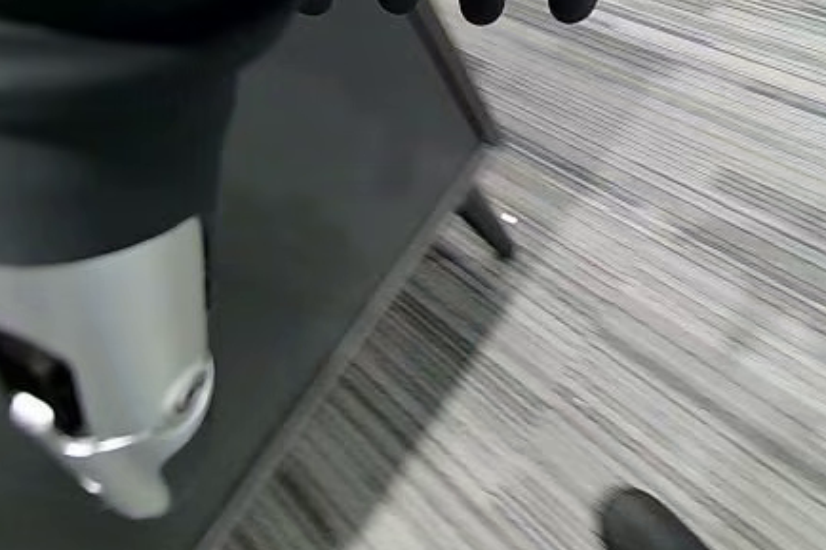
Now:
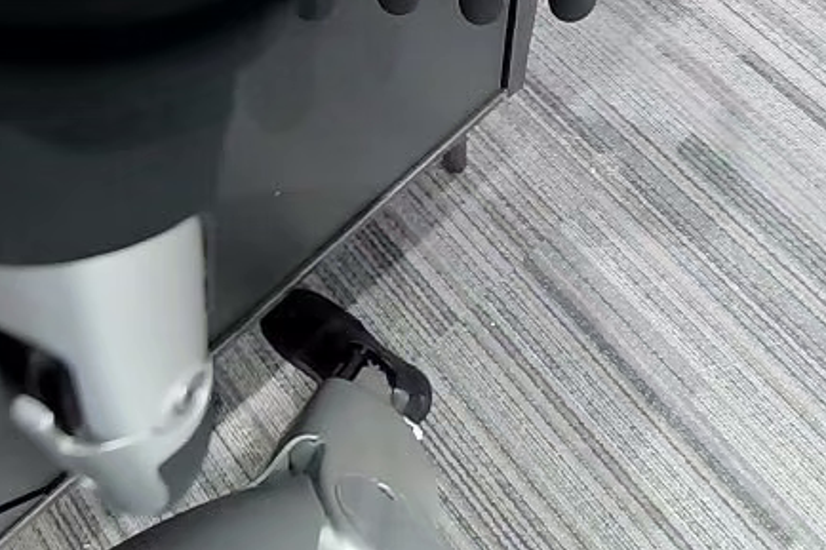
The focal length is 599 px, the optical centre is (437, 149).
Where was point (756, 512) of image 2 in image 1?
out of view
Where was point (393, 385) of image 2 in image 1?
hidden
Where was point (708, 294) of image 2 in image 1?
[797, 321]
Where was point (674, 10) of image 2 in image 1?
[667, 65]
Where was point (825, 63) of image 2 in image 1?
out of view
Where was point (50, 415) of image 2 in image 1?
on the gripper
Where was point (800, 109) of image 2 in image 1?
[822, 117]
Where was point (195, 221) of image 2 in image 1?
on the gripper
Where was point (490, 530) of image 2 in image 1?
out of view
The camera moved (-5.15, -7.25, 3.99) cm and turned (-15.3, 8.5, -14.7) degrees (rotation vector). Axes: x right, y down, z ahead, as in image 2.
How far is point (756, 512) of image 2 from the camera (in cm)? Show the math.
Same point in image 1: out of view, so can't triangulate
Depth ≈ 51.9 cm
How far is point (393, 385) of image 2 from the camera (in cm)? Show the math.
Same point in image 1: hidden, so can't triangulate
Depth ≈ 53.1 cm
